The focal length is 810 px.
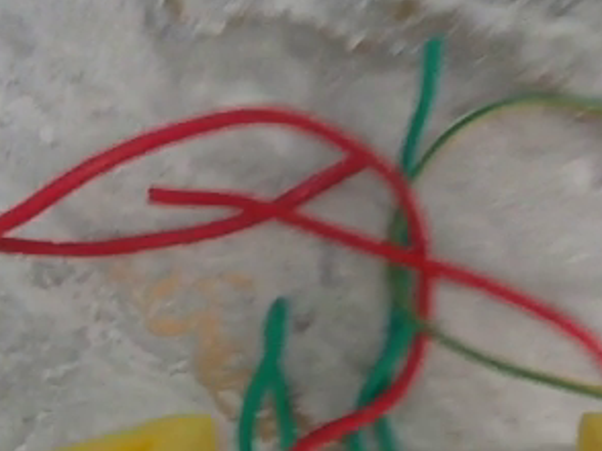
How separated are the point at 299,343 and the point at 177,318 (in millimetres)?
23

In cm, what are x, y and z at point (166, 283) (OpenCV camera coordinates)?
(-2.5, 1.1, 15.5)

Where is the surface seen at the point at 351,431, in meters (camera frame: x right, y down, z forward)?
(0.010, 0.037, 0.150)

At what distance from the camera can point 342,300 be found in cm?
15.3

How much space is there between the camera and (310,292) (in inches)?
6.03

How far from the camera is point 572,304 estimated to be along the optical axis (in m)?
0.15

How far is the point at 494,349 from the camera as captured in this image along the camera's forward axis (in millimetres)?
150

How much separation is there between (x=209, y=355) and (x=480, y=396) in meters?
0.05

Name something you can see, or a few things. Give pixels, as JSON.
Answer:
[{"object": "cables", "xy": [414, 263]}]

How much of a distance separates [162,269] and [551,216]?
0.07 m

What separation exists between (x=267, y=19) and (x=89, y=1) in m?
0.04

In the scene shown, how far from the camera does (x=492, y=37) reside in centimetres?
15.4

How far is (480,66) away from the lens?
15.4 cm

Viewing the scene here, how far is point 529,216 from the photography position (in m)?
0.15

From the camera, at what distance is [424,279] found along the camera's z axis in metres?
0.15
